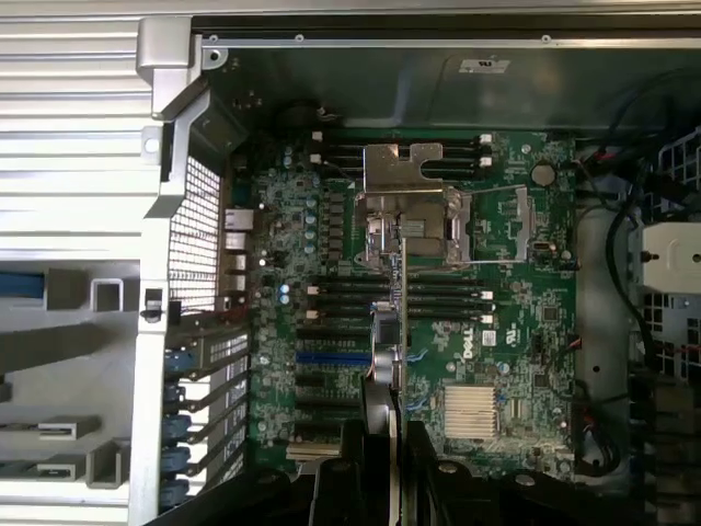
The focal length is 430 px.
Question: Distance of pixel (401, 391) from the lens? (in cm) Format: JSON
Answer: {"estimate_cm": 13.4}

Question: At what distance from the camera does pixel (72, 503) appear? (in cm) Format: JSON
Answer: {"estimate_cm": 40.7}

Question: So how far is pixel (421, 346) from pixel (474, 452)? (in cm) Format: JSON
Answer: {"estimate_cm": 10.2}

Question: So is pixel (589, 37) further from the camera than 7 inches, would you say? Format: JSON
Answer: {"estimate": true}

